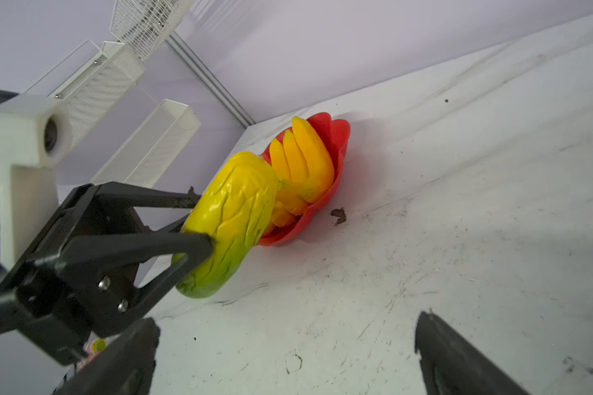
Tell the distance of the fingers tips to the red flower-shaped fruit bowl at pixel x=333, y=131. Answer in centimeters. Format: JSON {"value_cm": 36.6}
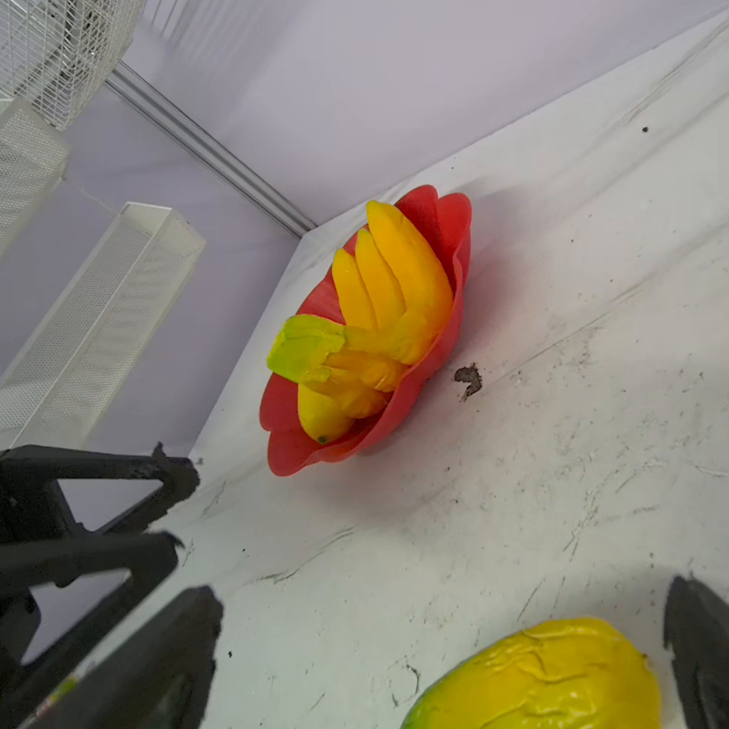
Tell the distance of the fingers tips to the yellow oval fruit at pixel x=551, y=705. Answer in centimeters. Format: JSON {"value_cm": 9.2}
